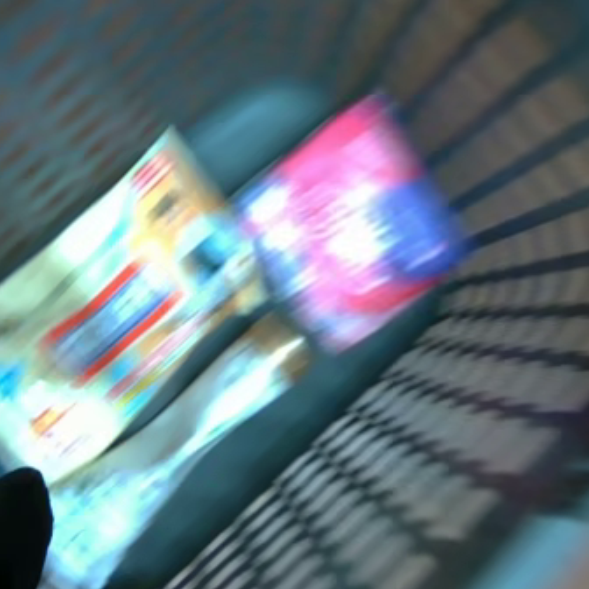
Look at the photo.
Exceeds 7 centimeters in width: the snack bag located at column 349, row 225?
Yes.

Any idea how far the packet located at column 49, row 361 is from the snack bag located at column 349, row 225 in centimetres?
20.9 centimeters.

